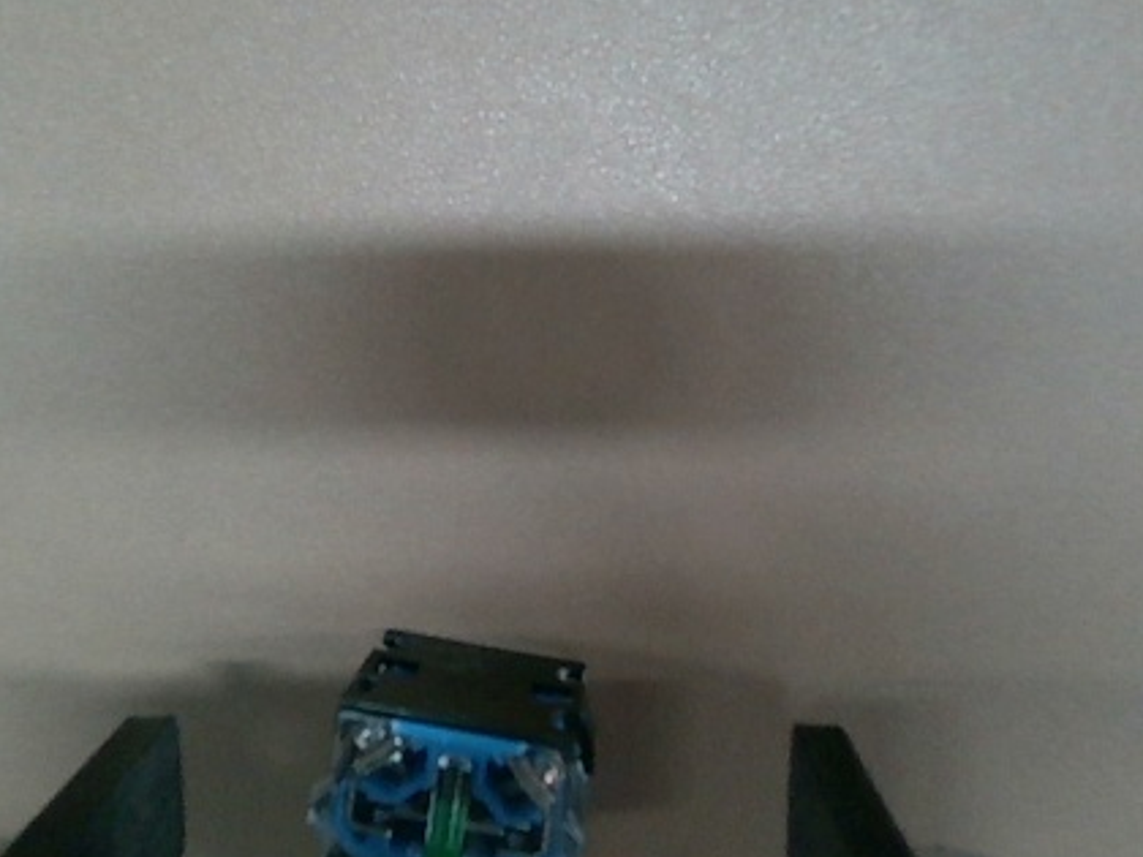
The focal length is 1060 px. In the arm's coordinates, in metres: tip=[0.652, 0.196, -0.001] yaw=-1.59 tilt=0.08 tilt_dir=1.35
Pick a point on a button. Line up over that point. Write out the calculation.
Button: pixel (450, 822)
Spot straight below the gripper: (495, 752)
Gap right in the picture ≈ -0.002 m
Gap up in the picture ≈ 0.003 m
Picture right, in the arm's axes = (cos(yaw), sin(yaw)) = (cos(-1.59), sin(-1.59)) = (-0.019, -1.000)
Picture up, in the arm's axes = (-sin(yaw), cos(yaw)) = (1.000, -0.019)
Move = gap right × picture right + gap up × picture up = -0.002 × (-0.019, -1.000) + 0.003 × (1.000, -0.019) = (0.003, 0.002) m
Goal = tip + move = (0.652, 0.196) + (0.003, 0.002) = (0.655, 0.198) m
Distance to move = √(0.003² + 0.002²) = 0.004 m
Lined up to begin with (within 0.02 m)? 0.004 < 0.02, so yes
